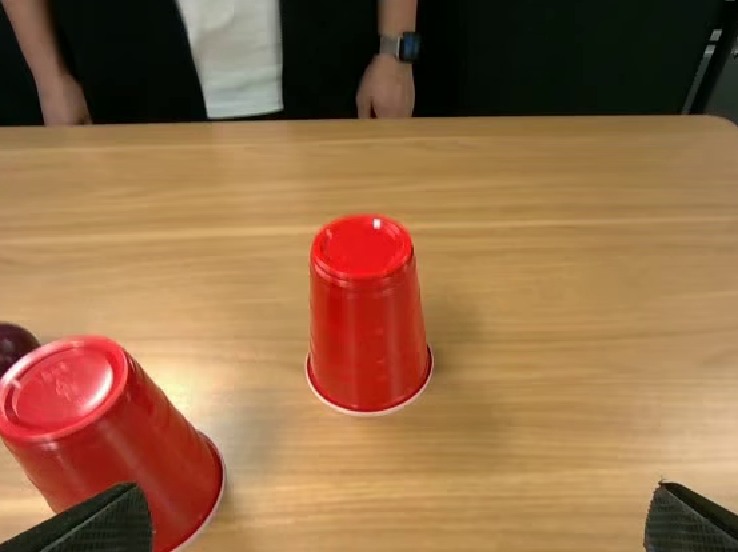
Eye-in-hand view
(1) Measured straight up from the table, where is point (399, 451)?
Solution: 0.0 centimetres.
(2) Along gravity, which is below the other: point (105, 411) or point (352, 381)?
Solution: Point (352, 381).
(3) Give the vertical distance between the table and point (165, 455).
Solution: 6.6 centimetres.
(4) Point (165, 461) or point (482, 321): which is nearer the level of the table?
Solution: Point (482, 321).
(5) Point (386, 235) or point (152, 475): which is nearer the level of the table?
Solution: Point (152, 475).
